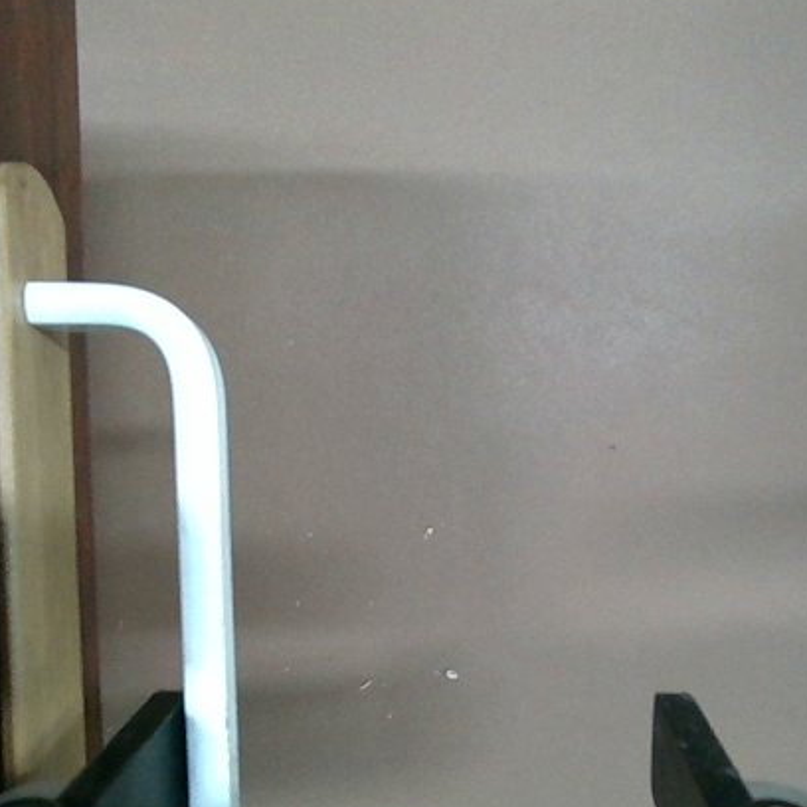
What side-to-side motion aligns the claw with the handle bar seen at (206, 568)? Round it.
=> 4 cm to the left
